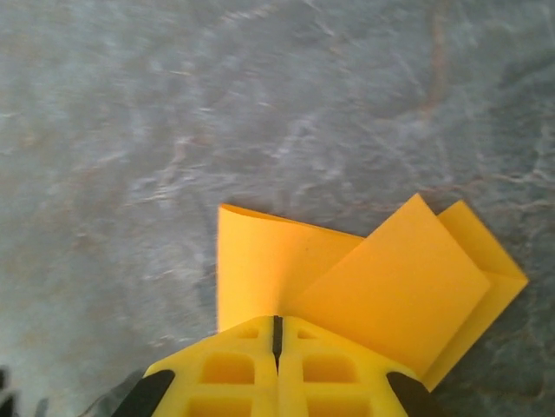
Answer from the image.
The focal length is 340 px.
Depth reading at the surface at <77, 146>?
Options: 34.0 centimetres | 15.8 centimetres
15.8 centimetres

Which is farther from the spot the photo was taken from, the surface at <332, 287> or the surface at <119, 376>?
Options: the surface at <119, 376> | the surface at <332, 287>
the surface at <119, 376>

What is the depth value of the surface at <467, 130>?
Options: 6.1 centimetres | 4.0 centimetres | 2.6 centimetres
6.1 centimetres

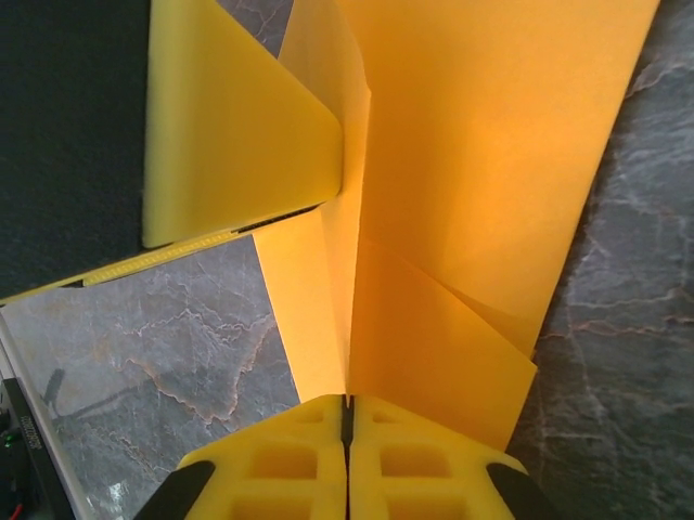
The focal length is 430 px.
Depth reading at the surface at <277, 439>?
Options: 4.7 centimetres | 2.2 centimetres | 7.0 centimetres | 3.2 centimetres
7.0 centimetres

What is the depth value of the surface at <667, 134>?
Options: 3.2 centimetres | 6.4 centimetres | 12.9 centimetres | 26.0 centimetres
6.4 centimetres

